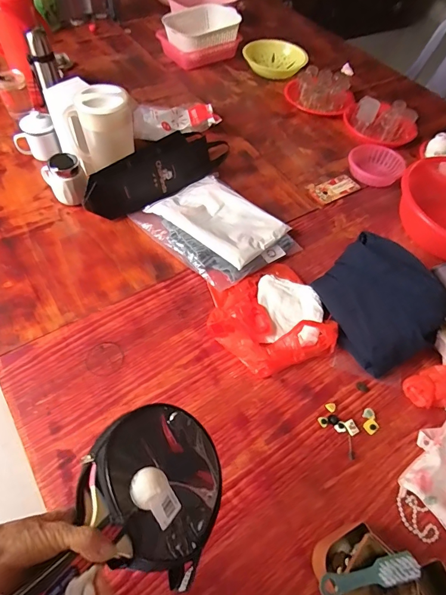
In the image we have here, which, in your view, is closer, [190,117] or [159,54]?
[190,117]

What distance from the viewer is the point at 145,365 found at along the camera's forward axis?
74.9 centimetres

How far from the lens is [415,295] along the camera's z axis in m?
0.736

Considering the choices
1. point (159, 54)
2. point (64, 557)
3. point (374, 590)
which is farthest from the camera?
point (159, 54)

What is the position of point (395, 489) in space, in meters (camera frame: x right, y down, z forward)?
(0.311, 0.346, 0.665)

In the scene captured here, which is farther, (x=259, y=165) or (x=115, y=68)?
(x=115, y=68)

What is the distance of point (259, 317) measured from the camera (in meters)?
0.798

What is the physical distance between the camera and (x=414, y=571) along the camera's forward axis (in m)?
0.524

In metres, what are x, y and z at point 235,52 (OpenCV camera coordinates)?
(0.054, -1.032, 1.551)

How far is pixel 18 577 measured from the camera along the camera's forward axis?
0.323m

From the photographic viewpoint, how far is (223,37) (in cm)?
147.1

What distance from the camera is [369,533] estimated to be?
558mm

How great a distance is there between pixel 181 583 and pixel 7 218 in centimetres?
89.3

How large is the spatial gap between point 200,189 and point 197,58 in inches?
31.49

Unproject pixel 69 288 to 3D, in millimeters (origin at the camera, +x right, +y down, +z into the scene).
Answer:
(-352, -21, 847)

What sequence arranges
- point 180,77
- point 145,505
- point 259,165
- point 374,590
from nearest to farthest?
point 145,505 < point 374,590 < point 259,165 < point 180,77

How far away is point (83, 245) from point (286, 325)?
1.754 feet

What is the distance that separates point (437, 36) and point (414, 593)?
7.768 feet

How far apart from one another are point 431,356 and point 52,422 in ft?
2.607

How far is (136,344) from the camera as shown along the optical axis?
2.543 ft

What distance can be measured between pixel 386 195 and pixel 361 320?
1.746 feet

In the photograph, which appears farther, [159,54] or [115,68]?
[159,54]

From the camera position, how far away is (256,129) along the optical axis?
127.6cm
